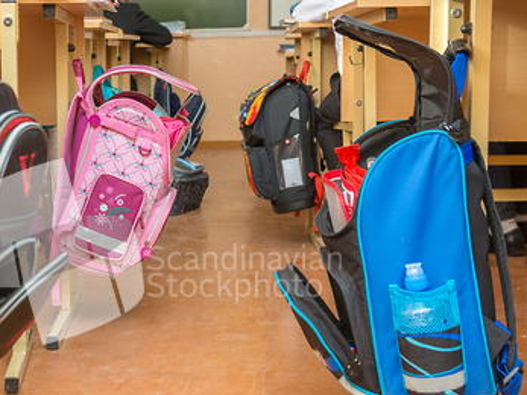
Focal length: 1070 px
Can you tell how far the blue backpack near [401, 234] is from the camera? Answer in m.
1.43 metres
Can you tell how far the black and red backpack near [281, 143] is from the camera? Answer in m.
2.73 metres
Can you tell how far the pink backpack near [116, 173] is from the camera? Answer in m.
2.04 metres
